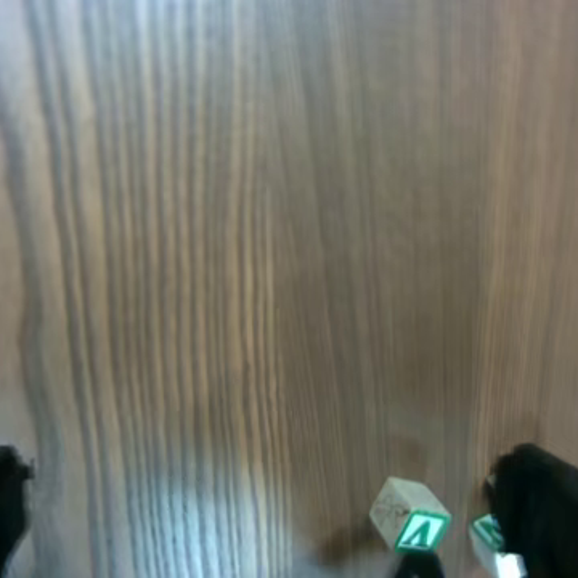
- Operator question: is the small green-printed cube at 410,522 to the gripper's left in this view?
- Nope.
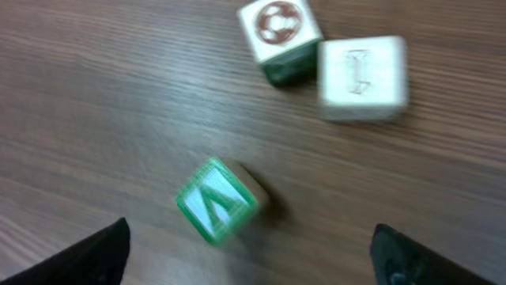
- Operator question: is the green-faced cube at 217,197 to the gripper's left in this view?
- Yep.
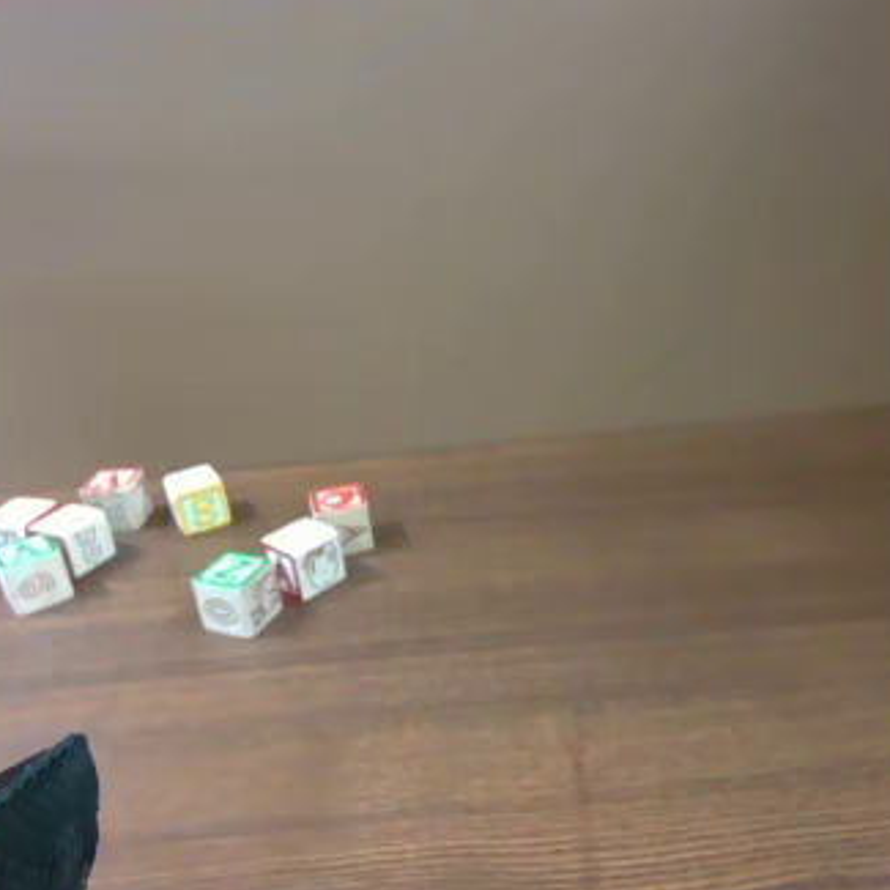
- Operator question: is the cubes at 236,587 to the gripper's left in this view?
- Yep.
